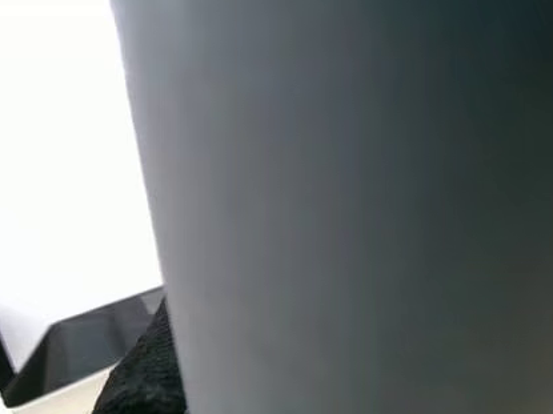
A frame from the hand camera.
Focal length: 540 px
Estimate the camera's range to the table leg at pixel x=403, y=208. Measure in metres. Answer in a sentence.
Looking through the camera, the table leg at pixel x=403, y=208 is about 0.047 m away.

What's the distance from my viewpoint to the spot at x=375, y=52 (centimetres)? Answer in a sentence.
The spot at x=375, y=52 is at a depth of 4.3 cm.

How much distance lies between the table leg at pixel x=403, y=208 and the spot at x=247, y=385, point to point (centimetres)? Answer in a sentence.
The 3D distance between the table leg at pixel x=403, y=208 and the spot at x=247, y=385 comes to 2.9 cm.

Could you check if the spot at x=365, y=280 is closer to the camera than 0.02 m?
Nope

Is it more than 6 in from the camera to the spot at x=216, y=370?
Nope

